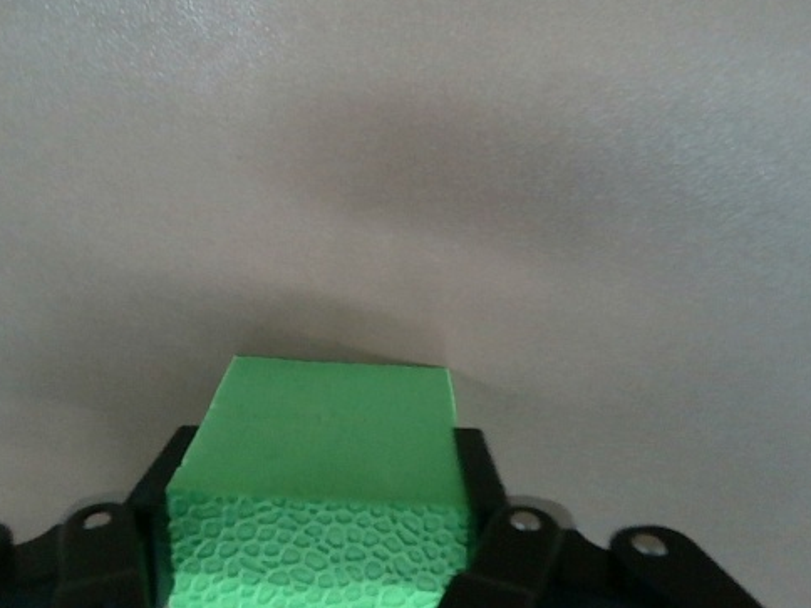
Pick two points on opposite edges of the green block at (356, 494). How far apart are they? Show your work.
Actual size: about 5.7 cm
Opposite edges: (168, 494), (464, 494)
Size in pixels = 464 - 168 = 296 px
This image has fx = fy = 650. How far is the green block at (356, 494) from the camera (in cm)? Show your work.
Distance from the camera = focal length * actual size / size in pixels = 650 * 5.7 / 296 = 12.5 cm
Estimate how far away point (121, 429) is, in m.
0.188
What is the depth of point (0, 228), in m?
0.175
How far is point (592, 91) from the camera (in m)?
0.162
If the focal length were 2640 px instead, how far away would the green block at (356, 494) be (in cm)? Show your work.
Distance from the camera = focal length * actual size / size in pixels = 2640 * 5.7 / 296 = 50.8 cm
